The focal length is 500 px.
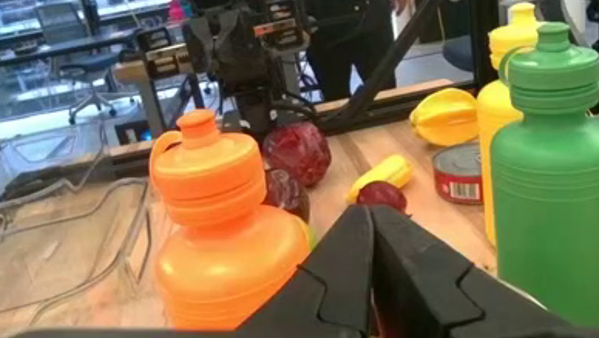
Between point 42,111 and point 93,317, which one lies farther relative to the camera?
point 42,111

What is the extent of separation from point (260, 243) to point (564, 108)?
17.1cm

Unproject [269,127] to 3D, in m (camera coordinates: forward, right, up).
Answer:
(0.746, -0.044, 0.063)

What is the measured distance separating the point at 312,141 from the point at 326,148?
0.067 feet

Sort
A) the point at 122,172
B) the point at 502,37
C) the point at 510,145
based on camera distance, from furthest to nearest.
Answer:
the point at 122,172 → the point at 502,37 → the point at 510,145

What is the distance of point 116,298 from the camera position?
46.5 centimetres

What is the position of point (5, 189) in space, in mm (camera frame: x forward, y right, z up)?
(745, -424, -28)

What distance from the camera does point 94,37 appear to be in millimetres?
4247

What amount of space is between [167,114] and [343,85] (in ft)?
2.47

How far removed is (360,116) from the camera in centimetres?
75.6

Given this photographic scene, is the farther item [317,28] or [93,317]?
[317,28]

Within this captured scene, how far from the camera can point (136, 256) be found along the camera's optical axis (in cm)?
53.2

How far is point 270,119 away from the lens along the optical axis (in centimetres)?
74.5

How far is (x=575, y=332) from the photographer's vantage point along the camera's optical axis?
3.6cm

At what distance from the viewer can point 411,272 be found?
0.07 m

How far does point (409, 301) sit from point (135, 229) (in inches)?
21.88

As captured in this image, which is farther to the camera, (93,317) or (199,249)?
(93,317)

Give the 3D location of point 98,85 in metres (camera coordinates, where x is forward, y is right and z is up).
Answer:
(4.351, -1.725, 0.720)

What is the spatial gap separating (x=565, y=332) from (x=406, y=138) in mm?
664

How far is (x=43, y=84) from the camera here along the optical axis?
4.36 meters

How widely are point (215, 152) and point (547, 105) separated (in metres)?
0.17

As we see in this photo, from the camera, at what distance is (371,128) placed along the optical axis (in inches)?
29.35

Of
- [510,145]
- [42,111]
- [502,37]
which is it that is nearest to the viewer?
[510,145]
